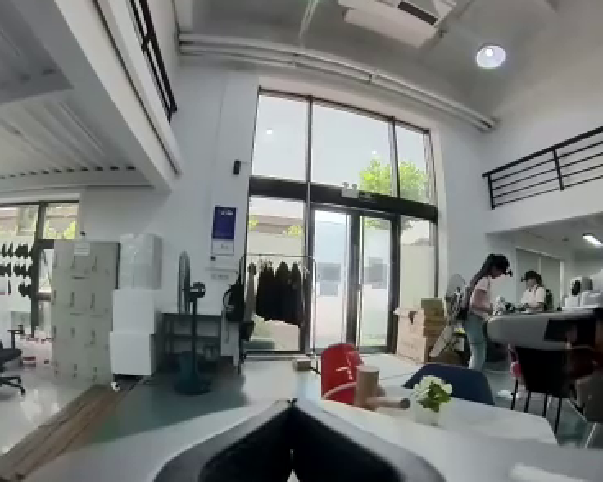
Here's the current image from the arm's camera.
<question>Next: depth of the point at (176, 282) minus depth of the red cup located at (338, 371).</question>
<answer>about 9.0 feet</answer>
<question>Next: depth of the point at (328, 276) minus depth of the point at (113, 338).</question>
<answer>about 5.5 feet</answer>
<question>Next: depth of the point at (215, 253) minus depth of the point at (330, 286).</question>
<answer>about -2.3 feet</answer>
